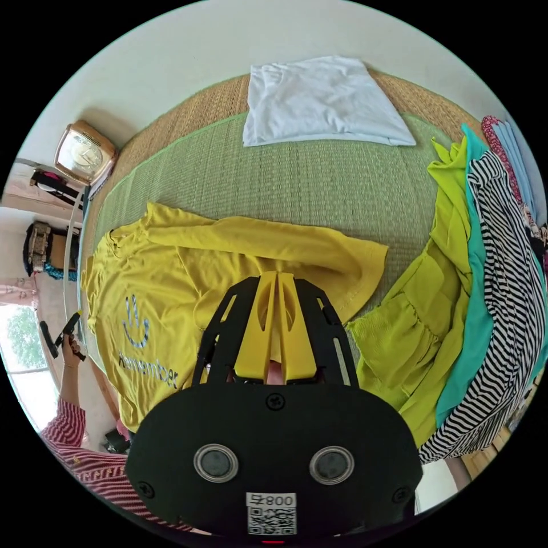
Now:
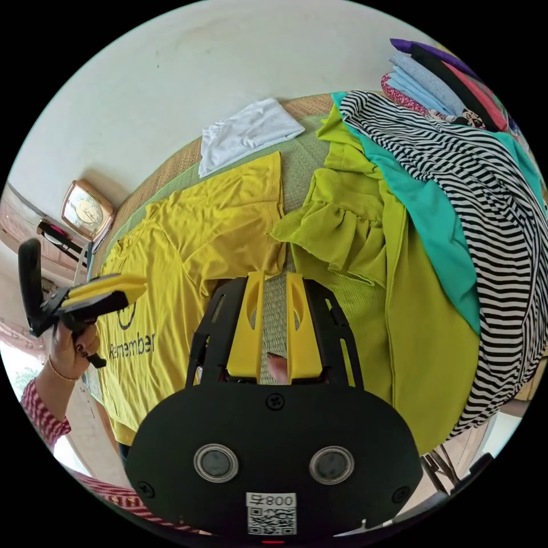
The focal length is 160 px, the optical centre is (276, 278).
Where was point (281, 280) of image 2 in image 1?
hidden
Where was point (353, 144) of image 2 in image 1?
[464, 218]
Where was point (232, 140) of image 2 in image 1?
[308, 105]
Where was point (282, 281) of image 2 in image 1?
hidden
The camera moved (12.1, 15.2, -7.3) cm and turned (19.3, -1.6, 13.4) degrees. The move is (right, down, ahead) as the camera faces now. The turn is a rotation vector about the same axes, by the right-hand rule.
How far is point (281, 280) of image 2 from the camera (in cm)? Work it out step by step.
Match in image 1: hidden, so can't triangulate
Estimated depth ~ 22.2 cm
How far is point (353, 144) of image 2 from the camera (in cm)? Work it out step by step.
Match in image 1: (464, 218)
Lens distortion: too large to triangulate
Estimated depth ~ 22.8 cm
